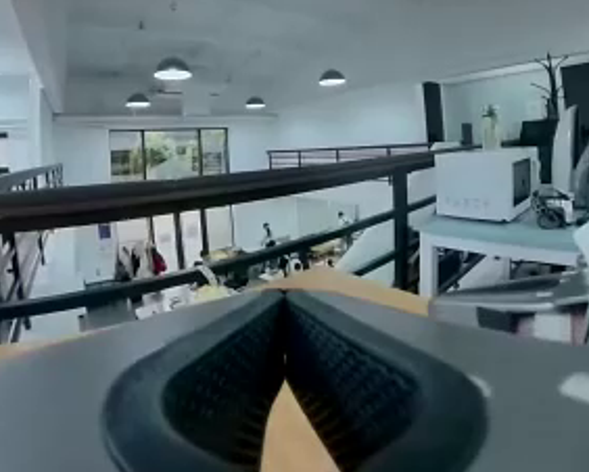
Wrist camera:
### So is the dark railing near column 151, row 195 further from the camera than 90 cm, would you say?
no

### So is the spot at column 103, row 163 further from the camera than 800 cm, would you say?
no

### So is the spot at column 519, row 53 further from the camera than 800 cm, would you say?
no

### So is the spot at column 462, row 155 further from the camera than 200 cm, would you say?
no

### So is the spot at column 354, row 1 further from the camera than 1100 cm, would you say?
no

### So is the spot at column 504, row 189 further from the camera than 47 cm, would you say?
yes

